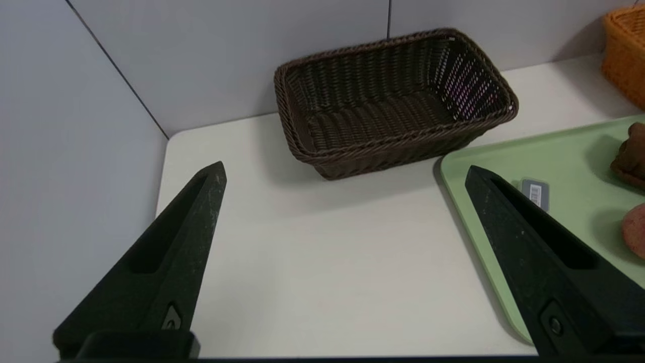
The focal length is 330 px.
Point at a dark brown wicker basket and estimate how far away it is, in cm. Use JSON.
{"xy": [388, 102], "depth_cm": 55.5}
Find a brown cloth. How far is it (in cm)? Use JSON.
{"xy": [628, 164], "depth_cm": 41.1}
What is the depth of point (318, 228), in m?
0.449
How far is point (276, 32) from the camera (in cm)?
47.1
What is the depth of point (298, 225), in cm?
45.6
